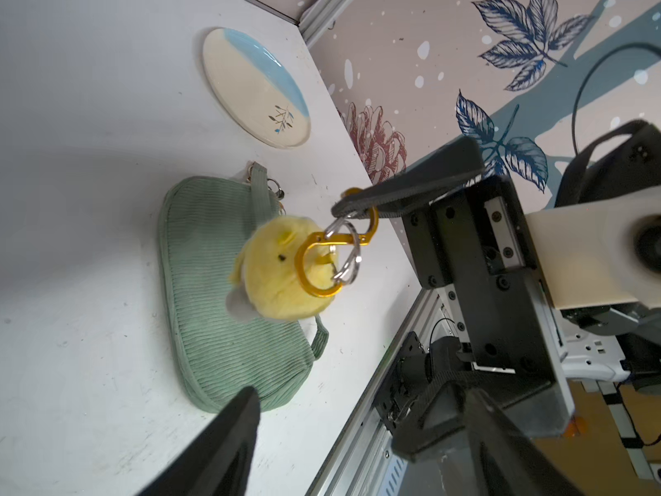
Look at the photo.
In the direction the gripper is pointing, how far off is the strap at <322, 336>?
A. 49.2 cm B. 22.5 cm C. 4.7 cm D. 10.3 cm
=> B
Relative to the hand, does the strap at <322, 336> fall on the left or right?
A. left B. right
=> A
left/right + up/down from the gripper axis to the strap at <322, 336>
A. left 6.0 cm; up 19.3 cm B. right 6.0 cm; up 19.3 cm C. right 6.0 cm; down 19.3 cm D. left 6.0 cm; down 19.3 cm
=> D
